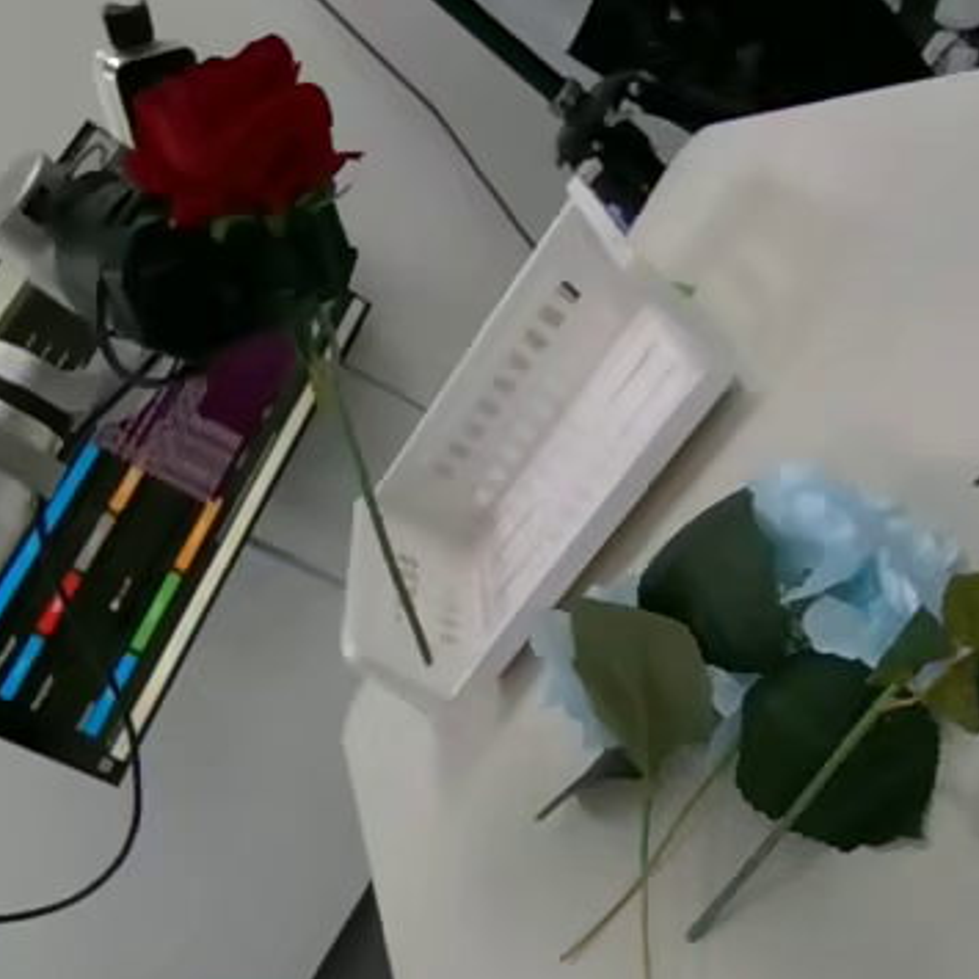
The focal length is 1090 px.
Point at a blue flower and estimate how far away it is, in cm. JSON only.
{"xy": [850, 572], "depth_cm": 45.6}
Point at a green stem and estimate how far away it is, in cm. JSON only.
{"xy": [881, 707], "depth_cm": 43.4}
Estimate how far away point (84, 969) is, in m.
2.564
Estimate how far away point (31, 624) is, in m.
1.845
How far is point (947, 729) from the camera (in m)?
0.445
